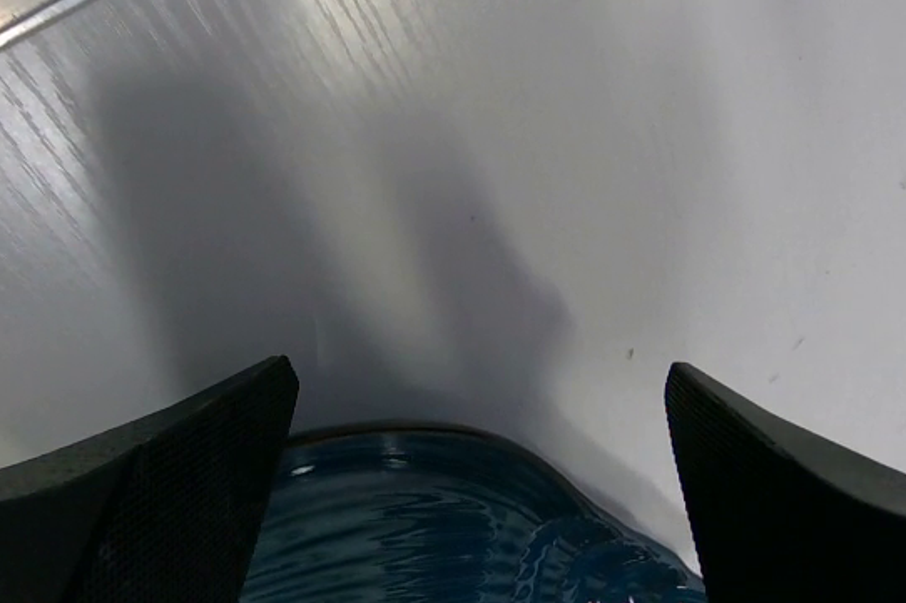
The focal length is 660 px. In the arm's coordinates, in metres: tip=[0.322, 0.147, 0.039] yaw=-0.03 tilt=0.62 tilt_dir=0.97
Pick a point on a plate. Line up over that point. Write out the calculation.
Plate: pixel (455, 572)
Going straight down, the gripper lands at: (437, 315)
Offset right in the image ≈ -0.001 m
Offset up in the image ≈ -0.076 m
Image right, in the arm's axes = (cos(yaw), sin(yaw)) = (cos(-0.03), sin(-0.03)) = (1.000, -0.030)
Image up, in the arm's axes = (-sin(yaw), cos(yaw)) = (0.030, 1.000)
Move = offset right × image right + offset up × image up = -0.001 × (1.000, -0.030) + (-0.076) × (0.030, 1.000) = (-0.003, -0.076) m
Goal = tip + move = (0.322, 0.147) + (-0.003, -0.076) = (0.319, 0.071) m
Length of the move = √((-0.003)² + (-0.076)²) = 0.076 m
Lined up to begin with (within 0.02 m)? 0.076 ≥ 0.02, so no
